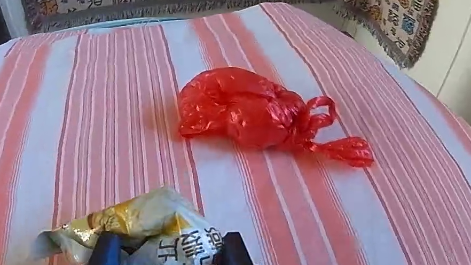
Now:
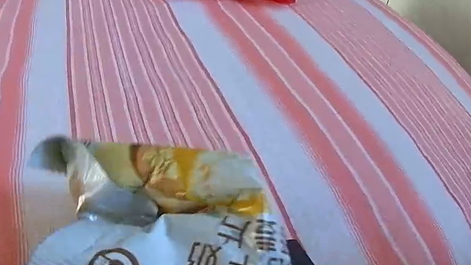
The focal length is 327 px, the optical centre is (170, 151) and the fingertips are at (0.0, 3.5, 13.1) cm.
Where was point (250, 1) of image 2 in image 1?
[312, 160]
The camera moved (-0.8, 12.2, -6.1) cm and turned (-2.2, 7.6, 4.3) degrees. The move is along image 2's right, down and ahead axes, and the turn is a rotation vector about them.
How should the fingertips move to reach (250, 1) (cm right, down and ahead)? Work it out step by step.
Same point in image 1: (312, 160)
Lens distortion: too large to triangulate
Depth by eye ≈ 24.4 cm
Right of the camera ≈ 6.7 cm
Down from the camera ≈ -12.4 cm
Offset = (right, down, depth) − fingertips = (6.7, -12.4, 24.4) − (0.0, 3.5, 13.1) = (6.7, -15.9, 11.3) cm
If I closed now, would that point be between the fingertips? no
